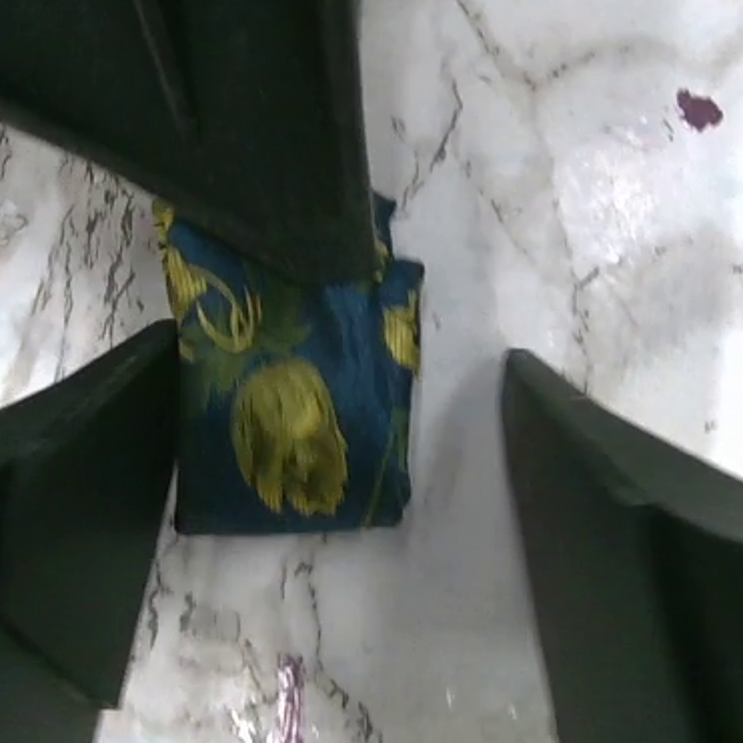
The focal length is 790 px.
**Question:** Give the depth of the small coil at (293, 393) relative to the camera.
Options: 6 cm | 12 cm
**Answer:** 12 cm

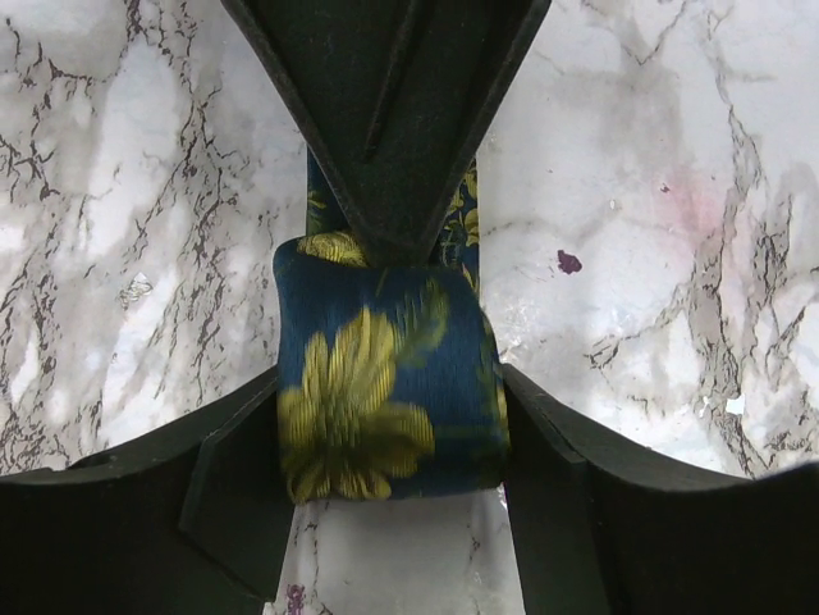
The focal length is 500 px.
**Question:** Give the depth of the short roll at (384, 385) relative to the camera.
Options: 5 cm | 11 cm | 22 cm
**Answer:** 11 cm

